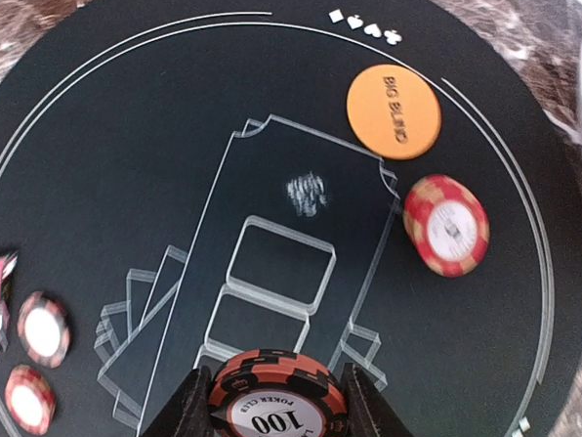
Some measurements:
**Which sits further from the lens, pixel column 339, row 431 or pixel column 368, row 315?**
Pixel column 368, row 315.

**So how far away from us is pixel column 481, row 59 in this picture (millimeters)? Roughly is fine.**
Around 160 mm.

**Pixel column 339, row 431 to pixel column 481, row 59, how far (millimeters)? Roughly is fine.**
Around 199 mm.

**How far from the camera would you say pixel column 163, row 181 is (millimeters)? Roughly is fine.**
Around 157 mm.

